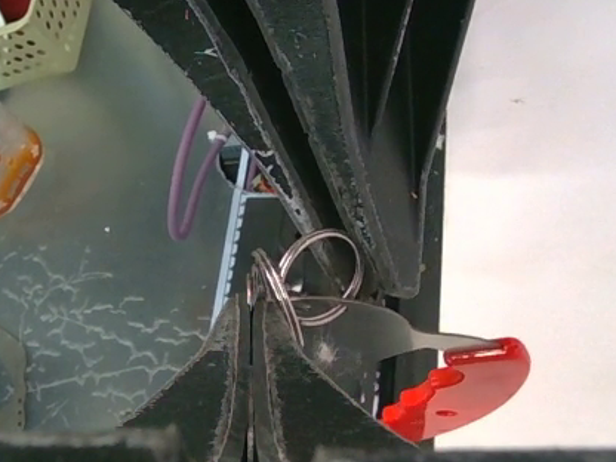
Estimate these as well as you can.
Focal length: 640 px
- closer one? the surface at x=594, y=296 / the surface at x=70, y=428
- The surface at x=594, y=296
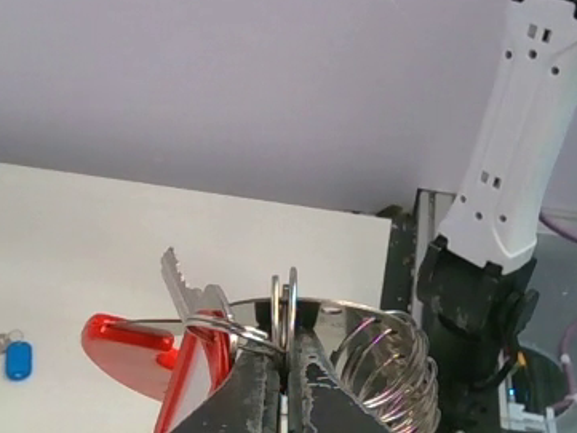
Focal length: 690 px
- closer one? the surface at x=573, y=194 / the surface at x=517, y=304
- The surface at x=517, y=304
